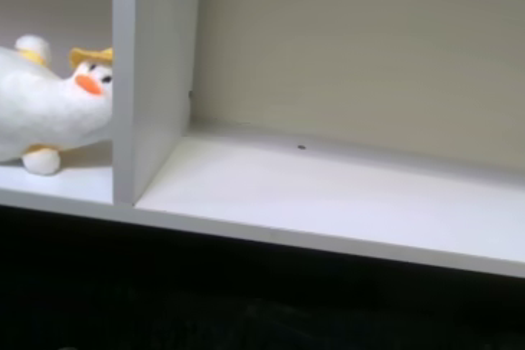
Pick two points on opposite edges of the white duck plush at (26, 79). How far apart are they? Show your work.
Actual size ~ 9.2 cm
Opposite edges: (13, 159), (34, 34)
Apparent size = sqrt((34 - 13)**2 + (159 - 34)**2) = 127 px
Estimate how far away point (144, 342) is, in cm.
32.3
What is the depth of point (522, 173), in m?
0.515
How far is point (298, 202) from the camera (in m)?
0.359
